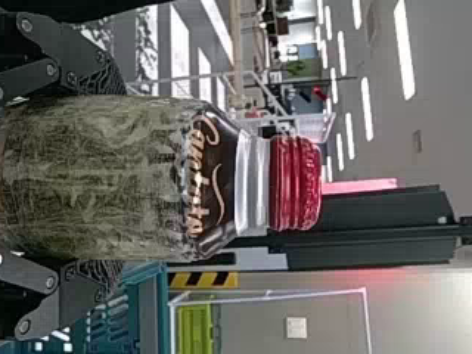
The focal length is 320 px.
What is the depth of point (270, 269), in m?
2.159
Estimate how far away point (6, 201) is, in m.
0.118
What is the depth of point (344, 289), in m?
2.034
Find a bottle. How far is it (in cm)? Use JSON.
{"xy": [127, 177], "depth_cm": 11.1}
